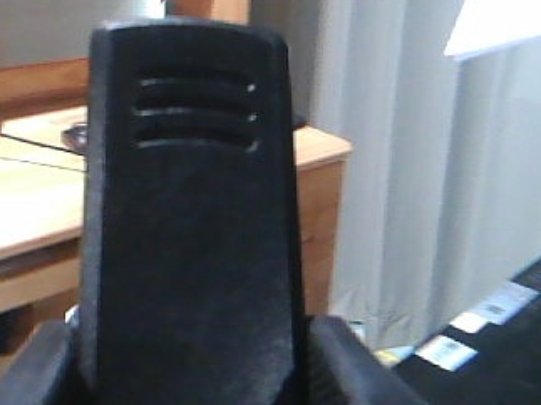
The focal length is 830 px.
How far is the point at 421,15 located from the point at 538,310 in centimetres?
73.6

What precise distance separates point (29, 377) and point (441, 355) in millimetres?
985

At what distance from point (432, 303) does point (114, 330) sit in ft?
5.895

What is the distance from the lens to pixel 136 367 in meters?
0.108

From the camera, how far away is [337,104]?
189.2cm

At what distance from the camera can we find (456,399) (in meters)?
1.023

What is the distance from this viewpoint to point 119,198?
0.389 feet

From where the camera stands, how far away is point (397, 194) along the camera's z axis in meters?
1.858

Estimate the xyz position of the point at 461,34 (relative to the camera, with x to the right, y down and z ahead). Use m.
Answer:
(0.116, -0.103, 0.516)

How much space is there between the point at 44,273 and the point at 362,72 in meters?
1.019

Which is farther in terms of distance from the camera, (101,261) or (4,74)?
(4,74)

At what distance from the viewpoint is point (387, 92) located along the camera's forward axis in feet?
5.834

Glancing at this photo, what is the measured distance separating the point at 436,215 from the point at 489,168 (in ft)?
0.599

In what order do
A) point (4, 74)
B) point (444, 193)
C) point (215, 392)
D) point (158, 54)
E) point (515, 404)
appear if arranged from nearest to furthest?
point (215, 392) → point (158, 54) → point (515, 404) → point (4, 74) → point (444, 193)

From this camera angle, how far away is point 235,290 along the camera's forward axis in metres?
0.116

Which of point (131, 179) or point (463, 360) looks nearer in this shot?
point (131, 179)

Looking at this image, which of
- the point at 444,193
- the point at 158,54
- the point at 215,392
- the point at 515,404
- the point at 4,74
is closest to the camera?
the point at 215,392

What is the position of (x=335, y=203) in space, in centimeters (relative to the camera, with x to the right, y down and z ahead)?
(11.2, 0.2, 144.3)

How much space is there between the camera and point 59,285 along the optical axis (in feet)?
3.379

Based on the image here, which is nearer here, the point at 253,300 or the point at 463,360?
the point at 253,300

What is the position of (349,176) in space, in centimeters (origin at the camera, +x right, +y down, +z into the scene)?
(18.2, -6.0, 195.1)

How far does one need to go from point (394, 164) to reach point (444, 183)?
13.7cm

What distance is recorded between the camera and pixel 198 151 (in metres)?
0.126
